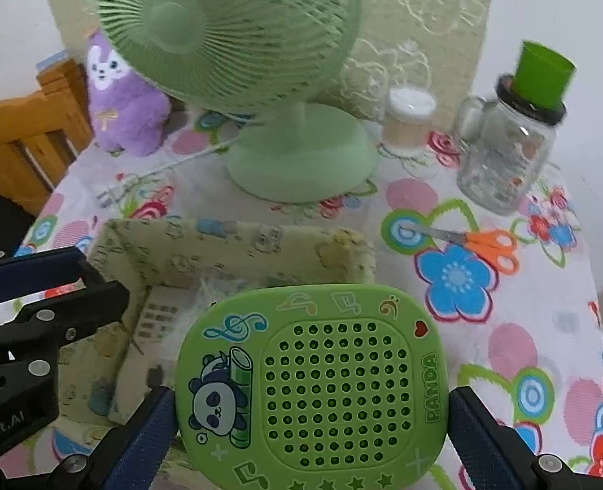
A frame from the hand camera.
- the spot at x=544, y=366 observed depth (cm): 24
- the green panda speaker at x=310, y=394 depth (from camera) (cm): 10
- the spot at x=502, y=104 distance from viewpoint (cm): 26
- line length the green panda speaker at x=310, y=394 to the spot at x=192, y=357 (cm): 4
- distance camera to the spot at x=298, y=249 (cm): 22
- depth to the spot at x=210, y=371 (cm): 10
